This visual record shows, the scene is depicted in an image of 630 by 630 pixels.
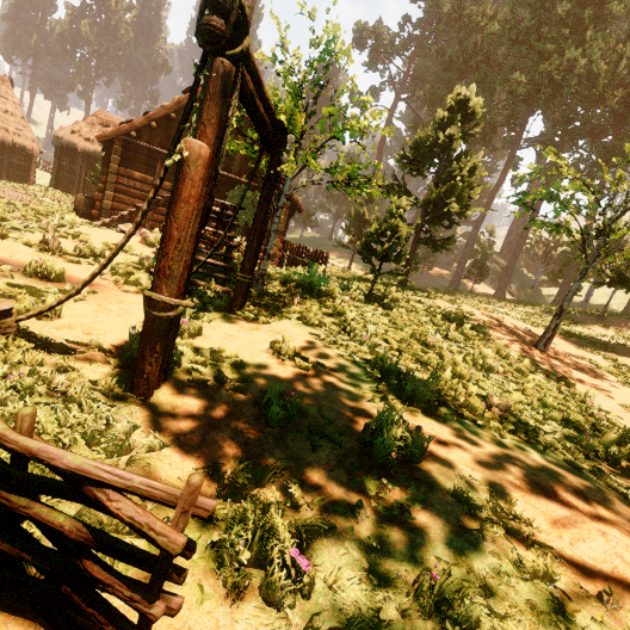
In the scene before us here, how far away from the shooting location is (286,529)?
241cm

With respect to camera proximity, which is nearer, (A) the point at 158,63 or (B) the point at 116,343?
(B) the point at 116,343

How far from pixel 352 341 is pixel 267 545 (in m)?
5.17

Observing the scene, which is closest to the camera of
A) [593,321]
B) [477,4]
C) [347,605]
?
[347,605]

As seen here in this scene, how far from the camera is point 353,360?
6120mm

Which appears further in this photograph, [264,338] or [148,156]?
[148,156]

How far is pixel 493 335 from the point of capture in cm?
1385

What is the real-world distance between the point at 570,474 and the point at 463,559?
267cm

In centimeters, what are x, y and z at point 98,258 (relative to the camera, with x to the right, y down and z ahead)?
(-503, -130, 866)

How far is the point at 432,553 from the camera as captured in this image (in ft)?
9.24

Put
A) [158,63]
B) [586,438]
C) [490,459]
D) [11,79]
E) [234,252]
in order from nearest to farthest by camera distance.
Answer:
[490,459], [586,438], [234,252], [11,79], [158,63]

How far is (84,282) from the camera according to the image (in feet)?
12.2

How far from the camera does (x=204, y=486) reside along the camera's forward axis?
283 cm

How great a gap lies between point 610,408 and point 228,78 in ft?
40.0

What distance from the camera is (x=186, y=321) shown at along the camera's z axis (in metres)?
5.53

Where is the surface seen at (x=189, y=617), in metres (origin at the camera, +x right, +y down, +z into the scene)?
(-0.68, 1.64, 1.93)

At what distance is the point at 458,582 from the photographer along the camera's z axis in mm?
2331

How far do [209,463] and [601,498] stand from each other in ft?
14.1

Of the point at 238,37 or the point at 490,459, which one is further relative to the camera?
the point at 490,459

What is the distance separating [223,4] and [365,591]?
4.54 m

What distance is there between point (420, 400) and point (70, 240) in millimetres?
9188

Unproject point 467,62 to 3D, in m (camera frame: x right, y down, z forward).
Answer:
(13.80, -22.98, 37.45)

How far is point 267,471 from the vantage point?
9.88ft
